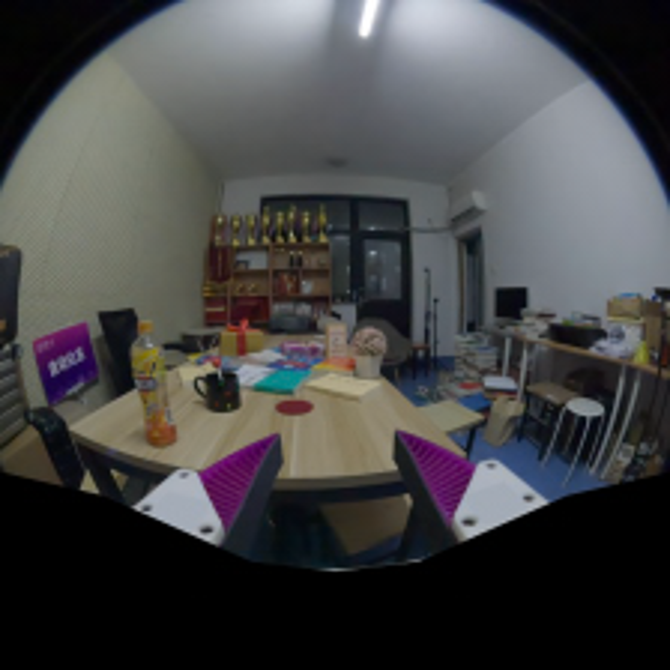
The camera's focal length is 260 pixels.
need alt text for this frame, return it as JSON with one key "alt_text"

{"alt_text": "Fisheye view of an open gripper facing a wooden table with a drink bottle, a dark mug and papers, with trophies on a shelf behind."}

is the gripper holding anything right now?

No, the jaws are open and there's nothing between them.

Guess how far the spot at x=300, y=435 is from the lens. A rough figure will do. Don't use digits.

forty-seven centimetres

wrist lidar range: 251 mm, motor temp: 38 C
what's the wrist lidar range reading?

The wrist lidar range reads 251 mm.

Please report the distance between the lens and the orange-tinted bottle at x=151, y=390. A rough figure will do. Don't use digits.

thirty-four centimetres

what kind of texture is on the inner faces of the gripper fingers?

The inner faces are purple with a row of parallel ridges.

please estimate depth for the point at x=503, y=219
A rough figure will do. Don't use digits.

two hundred thirty-five centimetres

